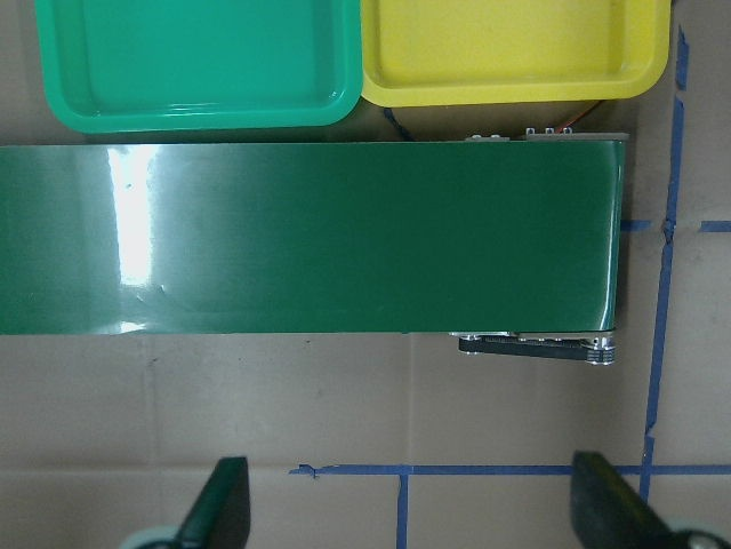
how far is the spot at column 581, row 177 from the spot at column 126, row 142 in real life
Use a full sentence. From the spot at column 126, row 142 to the spot at column 581, row 177 it is 38.4 cm.
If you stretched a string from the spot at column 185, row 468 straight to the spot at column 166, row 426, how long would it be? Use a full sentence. The vector from the spot at column 185, row 468 to the spot at column 166, row 426 has a length of 4.7 cm.
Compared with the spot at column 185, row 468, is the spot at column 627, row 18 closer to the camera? yep
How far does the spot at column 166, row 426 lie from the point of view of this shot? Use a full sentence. Along the camera's viewing axis, the spot at column 166, row 426 is 51.3 cm out.
